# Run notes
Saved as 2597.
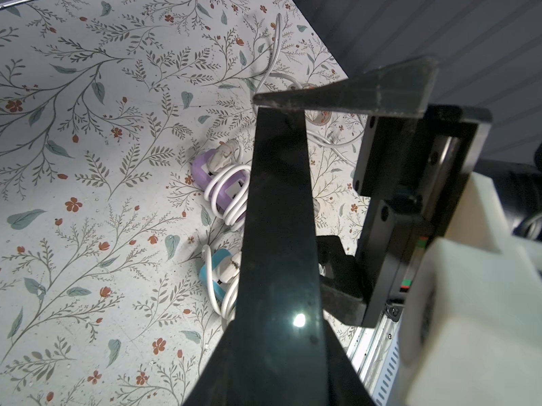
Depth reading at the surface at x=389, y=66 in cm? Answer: 8.9
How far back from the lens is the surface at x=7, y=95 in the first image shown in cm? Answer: 28.6
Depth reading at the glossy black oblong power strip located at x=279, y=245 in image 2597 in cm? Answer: 8.7
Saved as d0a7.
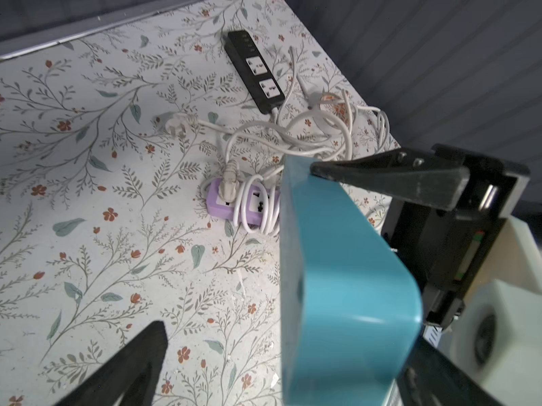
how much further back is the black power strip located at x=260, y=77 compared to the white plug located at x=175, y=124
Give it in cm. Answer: 8.8
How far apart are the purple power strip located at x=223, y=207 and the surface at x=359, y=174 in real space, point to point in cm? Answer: 24.5
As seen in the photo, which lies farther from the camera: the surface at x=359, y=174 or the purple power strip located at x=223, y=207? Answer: purple power strip located at x=223, y=207
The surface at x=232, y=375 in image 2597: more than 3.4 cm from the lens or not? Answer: Yes.
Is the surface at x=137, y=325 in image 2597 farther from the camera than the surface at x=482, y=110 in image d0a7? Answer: No.
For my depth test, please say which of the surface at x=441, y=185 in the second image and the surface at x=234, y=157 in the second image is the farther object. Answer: surface at x=234, y=157 in the second image
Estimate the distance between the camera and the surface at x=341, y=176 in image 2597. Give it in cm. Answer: 49.8
